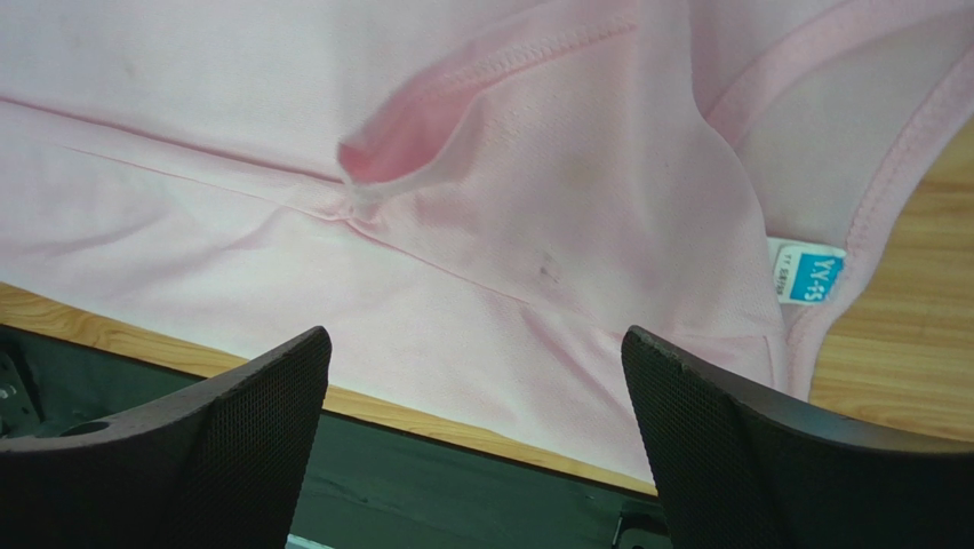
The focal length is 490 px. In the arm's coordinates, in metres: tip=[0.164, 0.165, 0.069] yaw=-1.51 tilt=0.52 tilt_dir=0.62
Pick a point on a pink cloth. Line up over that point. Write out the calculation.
Pink cloth: pixel (478, 180)
Spot straight below the gripper: (525, 247)
Gap right in the image ≈ -0.020 m
Gap up in the image ≈ 0.027 m
Image right, in the arm's axes = (cos(yaw), sin(yaw)) = (cos(-1.51), sin(-1.51)) = (0.061, -0.998)
Image up, in the arm's axes = (-sin(yaw), cos(yaw)) = (0.998, 0.061)
Move = gap right × image right + gap up × image up = -0.020 × (0.061, -0.998) + 0.027 × (0.998, 0.061) = (0.026, 0.022) m
Goal = tip + move = (0.164, 0.165) + (0.026, 0.022) = (0.190, 0.187) m
Distance to move = √(0.026² + 0.022²) = 0.034 m
Already lined up (within 0.02 m)? 0.034 ≥ 0.02, so no
